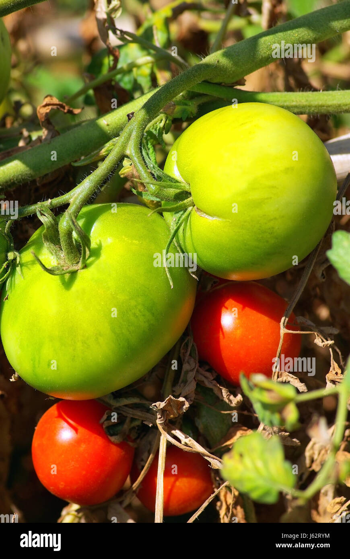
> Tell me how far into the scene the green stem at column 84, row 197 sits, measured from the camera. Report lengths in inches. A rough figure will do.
13 inches
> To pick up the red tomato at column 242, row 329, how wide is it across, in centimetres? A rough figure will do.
5 centimetres
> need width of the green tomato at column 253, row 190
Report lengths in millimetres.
72 millimetres
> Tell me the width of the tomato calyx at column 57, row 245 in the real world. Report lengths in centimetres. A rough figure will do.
3 centimetres
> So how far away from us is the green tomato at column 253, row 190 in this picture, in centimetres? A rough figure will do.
31 centimetres
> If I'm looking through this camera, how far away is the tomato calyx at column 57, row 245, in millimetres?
332 millimetres
